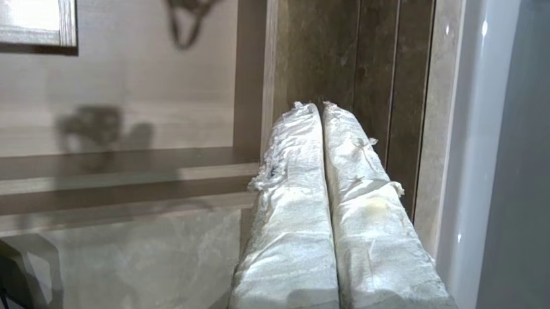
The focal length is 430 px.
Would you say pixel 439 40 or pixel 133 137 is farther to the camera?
pixel 133 137

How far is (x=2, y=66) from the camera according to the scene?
22.56 inches

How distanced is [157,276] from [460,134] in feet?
2.50

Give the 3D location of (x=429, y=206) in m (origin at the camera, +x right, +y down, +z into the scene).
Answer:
(0.196, 0.067, 0.540)

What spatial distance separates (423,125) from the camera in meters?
0.51

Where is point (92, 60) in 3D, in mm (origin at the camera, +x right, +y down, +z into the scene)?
(-264, -137, 619)

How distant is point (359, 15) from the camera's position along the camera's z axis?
1.975 feet

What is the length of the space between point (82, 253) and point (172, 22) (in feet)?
1.81

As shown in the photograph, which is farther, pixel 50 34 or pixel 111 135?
pixel 111 135

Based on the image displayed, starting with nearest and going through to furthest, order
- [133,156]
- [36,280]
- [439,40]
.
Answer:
1. [439,40]
2. [133,156]
3. [36,280]

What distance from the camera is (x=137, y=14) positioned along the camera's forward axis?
0.63 meters

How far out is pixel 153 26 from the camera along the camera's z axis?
2.114 feet

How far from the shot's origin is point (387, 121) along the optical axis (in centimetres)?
56.7

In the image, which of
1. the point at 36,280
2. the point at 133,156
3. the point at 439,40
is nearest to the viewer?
the point at 439,40

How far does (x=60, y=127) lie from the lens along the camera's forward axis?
620 millimetres

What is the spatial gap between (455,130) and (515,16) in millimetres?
153

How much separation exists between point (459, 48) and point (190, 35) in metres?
0.40

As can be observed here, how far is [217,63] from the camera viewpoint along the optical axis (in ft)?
2.29

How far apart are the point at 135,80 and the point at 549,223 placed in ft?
2.08

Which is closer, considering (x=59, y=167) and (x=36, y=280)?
(x=59, y=167)

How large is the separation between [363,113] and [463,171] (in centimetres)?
15.6

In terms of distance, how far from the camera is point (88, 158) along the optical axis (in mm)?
617

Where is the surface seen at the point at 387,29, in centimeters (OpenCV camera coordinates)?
(14.7, -16.5, 55.4)
